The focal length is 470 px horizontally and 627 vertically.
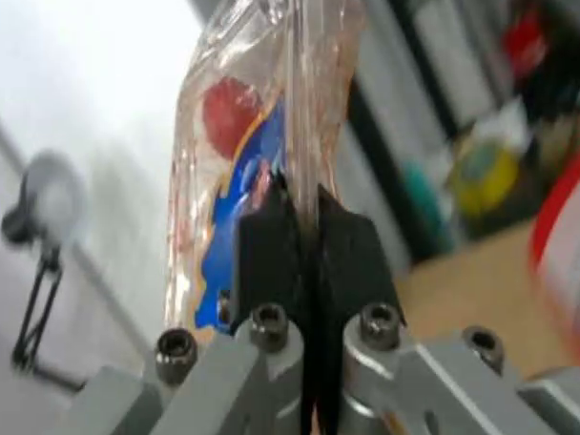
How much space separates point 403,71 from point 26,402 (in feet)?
4.155

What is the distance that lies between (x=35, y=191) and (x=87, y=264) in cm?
31.4

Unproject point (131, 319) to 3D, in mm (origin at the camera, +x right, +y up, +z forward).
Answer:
(-374, -178, 1065)

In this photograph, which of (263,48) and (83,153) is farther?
(83,153)

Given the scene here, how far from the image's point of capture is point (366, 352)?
0.092 meters

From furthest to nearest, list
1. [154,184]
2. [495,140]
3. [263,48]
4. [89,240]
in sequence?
[495,140], [89,240], [154,184], [263,48]

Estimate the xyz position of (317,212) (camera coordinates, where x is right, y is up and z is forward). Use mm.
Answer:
(7, 1, 126)

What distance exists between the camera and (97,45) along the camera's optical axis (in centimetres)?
77.8

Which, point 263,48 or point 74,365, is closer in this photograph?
point 263,48

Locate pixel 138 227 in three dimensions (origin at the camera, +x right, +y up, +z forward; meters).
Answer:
(-0.310, -0.014, 0.928)

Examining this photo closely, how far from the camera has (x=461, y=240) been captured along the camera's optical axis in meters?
1.137

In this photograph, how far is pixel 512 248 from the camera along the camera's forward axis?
67.9cm

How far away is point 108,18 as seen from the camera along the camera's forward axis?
749 mm

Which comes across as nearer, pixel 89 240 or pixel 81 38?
pixel 81 38

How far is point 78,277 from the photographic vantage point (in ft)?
3.404

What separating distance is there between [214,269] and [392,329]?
6.6cm

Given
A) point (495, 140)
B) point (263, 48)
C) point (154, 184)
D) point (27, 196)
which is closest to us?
point (263, 48)

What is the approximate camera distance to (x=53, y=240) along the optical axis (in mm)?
760

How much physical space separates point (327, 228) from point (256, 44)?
57mm

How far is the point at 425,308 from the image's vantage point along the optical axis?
700 mm

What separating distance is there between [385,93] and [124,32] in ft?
2.218

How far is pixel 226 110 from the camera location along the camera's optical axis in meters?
0.153

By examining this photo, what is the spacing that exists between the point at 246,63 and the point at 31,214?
2.312 ft
